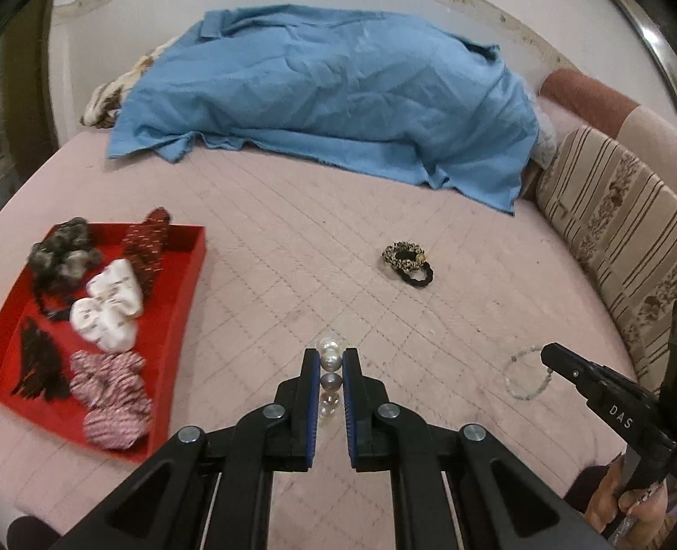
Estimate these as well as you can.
**Which is nearer to us in this shot, the spot at pixel (x=190, y=206) or the spot at pixel (x=273, y=288)? Reply in plain English.**
Between the spot at pixel (x=190, y=206) and the spot at pixel (x=273, y=288), the one closer to the camera is the spot at pixel (x=273, y=288).

**The pink quilted bed located at (x=289, y=236) vs the red tray located at (x=190, y=272), which is nearer the lens? Reply in plain English.**
The pink quilted bed located at (x=289, y=236) and the red tray located at (x=190, y=272) differ in depth, and the closer of them is the red tray.

**Compute the depth of the blue cloth located at (x=334, y=96) in camera coordinates. (in cm) Reply in plain English.**
The distance between the camera and the blue cloth located at (x=334, y=96) comes out to 45.7 cm.

**Between the spot at pixel (x=539, y=364) and the spot at pixel (x=494, y=132), which is nearer the lens? Reply in plain English.**
Between the spot at pixel (x=494, y=132) and the spot at pixel (x=539, y=364), the lens is nearest to the spot at pixel (x=539, y=364).

**Check whether the spot at pixel (x=140, y=417) lies at a greater depth than the spot at pixel (x=283, y=359). Yes or no?**
No.

**Judging from the image, how far is the pink quilted bed located at (x=289, y=236) from the spot at pixel (x=190, y=206) in cm? Reply in plain English.**
The pink quilted bed located at (x=289, y=236) and the spot at pixel (x=190, y=206) sit about 15.4 cm from each other.

**the depth at the spot at pixel (x=160, y=338) in cm? Reply in plain English.**
The distance from the camera to the spot at pixel (x=160, y=338) is 20.5 cm.

